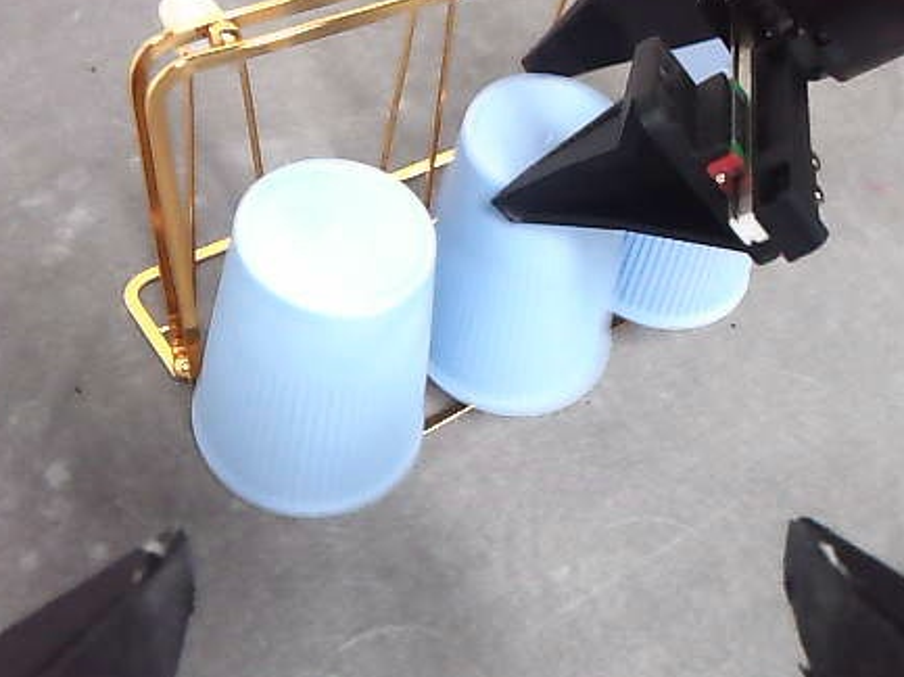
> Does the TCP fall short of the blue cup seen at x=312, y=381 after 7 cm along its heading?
yes
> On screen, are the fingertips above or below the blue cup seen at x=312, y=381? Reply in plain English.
The fingertips appear below the blue cup seen at x=312, y=381 in the image.
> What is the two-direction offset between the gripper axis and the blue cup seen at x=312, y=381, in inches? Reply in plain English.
In the gripper's own frame, pointing the fingers straight at the blue cup seen at x=312, y=381 calls for a shift of 2.1 in left and 1.5 in down.
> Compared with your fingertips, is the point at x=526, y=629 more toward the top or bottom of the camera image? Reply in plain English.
The point at x=526, y=629 is closer to the bottom edge than the fingertips.
